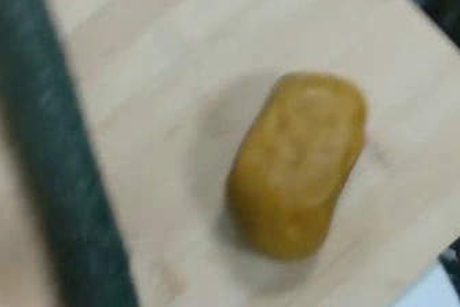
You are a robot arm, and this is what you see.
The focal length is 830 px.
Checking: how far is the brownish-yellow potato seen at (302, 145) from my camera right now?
It's roughly 38.2cm from the lens.
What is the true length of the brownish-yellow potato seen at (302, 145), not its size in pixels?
It's about 9.1cm long.
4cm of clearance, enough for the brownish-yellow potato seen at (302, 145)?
no
